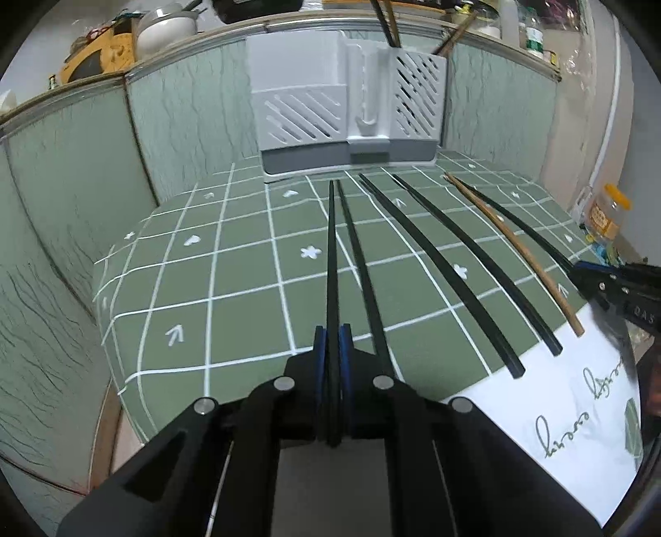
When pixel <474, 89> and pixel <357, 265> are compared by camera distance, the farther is pixel <474, 89>.
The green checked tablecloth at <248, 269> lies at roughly 173 mm from the camera.
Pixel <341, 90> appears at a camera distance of 225 mm.
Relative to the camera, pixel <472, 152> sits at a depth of 591 mm.
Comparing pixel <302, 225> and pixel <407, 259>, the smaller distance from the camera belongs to pixel <407, 259>.
